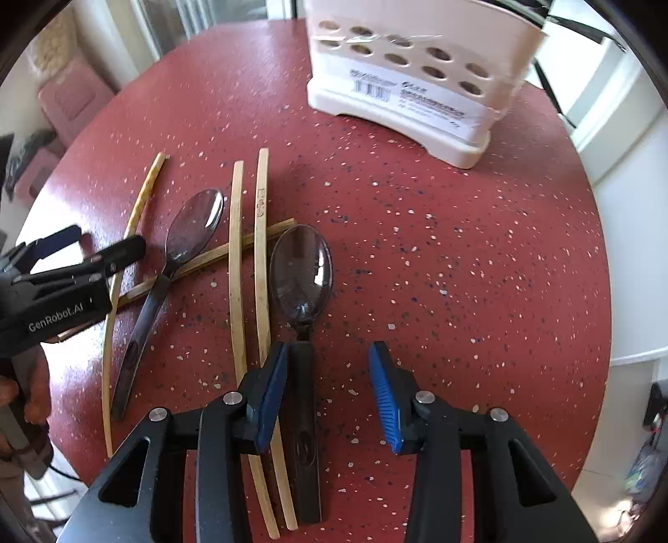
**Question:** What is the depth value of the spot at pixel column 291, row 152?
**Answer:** 182 millimetres.

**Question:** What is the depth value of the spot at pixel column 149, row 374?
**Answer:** 136 millimetres.

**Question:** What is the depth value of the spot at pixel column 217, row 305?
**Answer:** 150 millimetres.

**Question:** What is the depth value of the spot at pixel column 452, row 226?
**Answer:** 164 millimetres.

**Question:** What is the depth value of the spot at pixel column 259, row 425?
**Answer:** 68 millimetres.

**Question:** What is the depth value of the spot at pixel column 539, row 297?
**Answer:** 148 millimetres.

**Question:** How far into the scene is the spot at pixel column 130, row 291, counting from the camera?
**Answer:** 146 millimetres.

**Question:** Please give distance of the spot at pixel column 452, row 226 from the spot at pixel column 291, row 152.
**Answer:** 134 millimetres.

